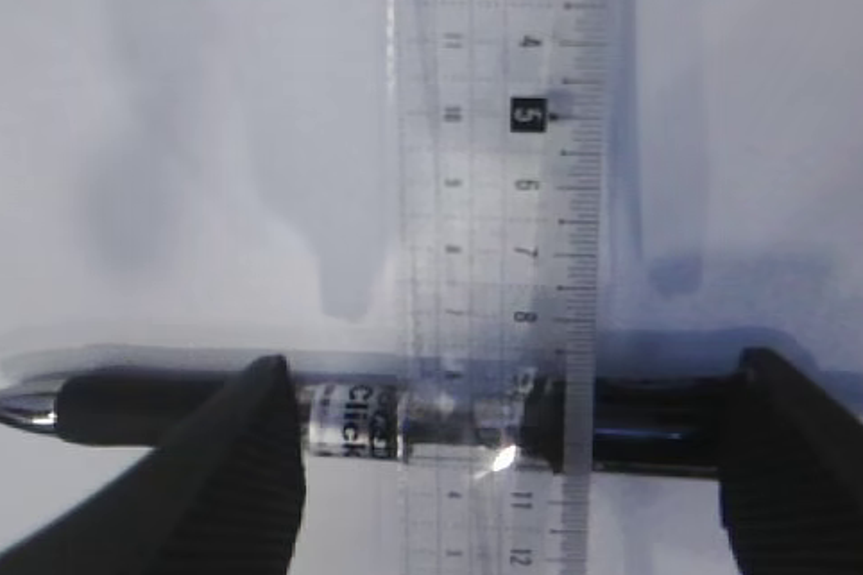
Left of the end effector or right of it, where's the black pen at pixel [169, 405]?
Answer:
Hmm, left.
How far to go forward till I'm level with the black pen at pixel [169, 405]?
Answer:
That'd be 0.018 m.
